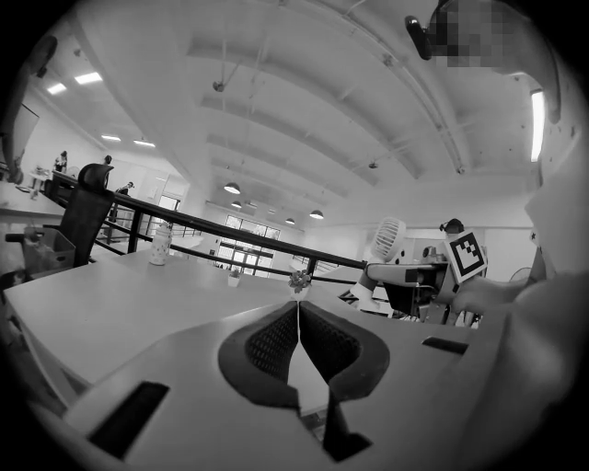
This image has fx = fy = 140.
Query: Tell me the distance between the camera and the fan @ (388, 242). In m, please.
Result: 0.2 m
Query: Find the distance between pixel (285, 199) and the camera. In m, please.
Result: 6.6 m
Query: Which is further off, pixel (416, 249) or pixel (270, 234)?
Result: pixel (270, 234)
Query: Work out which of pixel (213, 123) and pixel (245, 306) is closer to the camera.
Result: pixel (245, 306)
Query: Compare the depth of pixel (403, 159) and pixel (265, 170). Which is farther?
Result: pixel (265, 170)
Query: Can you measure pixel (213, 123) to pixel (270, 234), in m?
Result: 4.9 m
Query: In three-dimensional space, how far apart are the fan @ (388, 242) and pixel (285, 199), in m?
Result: 6.6 m
